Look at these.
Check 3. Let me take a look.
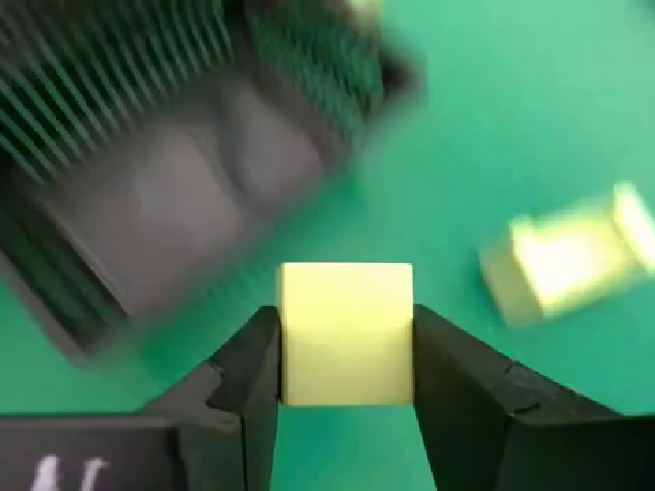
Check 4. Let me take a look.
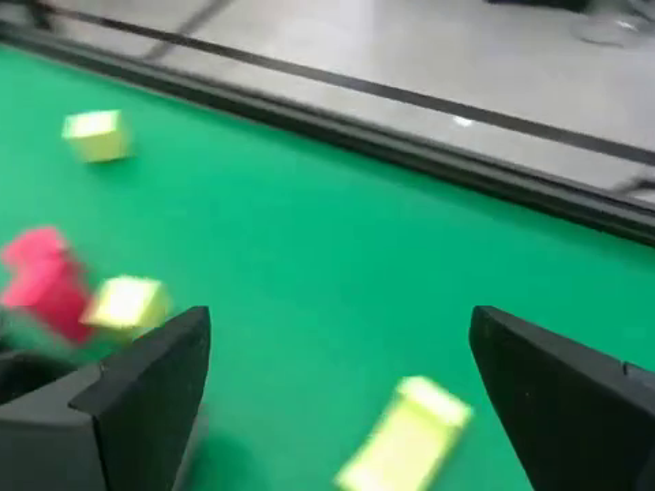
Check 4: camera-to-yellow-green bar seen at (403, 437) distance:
21.0 centimetres
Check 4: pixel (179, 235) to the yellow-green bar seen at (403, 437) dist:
19.6 centimetres
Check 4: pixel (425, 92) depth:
169.6 centimetres
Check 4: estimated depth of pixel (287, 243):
29.7 centimetres
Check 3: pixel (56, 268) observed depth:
16.8 centimetres
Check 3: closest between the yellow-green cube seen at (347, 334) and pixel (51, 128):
the yellow-green cube seen at (347, 334)
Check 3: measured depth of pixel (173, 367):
17.9 centimetres
